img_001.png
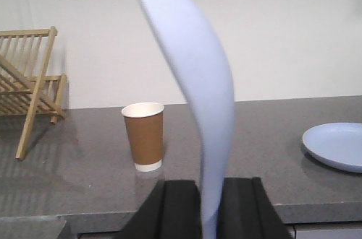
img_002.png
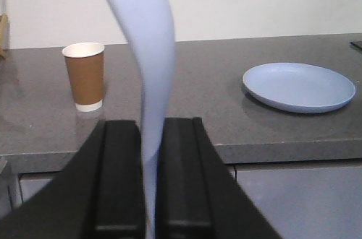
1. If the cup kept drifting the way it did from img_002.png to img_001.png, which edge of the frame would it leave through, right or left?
right
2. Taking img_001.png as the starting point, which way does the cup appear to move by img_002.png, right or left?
left
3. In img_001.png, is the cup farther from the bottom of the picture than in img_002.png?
no
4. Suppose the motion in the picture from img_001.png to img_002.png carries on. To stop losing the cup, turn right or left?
left
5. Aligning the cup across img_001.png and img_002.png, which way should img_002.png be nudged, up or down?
down
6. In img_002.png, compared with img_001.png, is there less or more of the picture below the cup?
more
